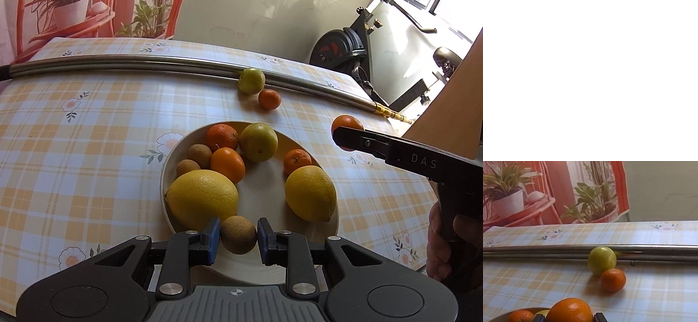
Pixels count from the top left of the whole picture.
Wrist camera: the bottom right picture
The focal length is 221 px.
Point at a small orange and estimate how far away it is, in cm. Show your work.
Position in the image: (612, 279)
Endpoints: (600, 283), (626, 278)
Size in the image = sqrt((626 - 600)^2 + (283 - 278)^2) = 26 px
Actual size: about 3.9 cm
Distance from the camera = focal length * actual size / size in the image = 221 * 3.9 / 26 = 33.1 cm
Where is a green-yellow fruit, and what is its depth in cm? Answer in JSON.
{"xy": [602, 260], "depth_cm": 33.7}
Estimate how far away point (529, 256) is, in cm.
45.8
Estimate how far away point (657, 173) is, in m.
1.206
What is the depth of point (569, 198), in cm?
103.2
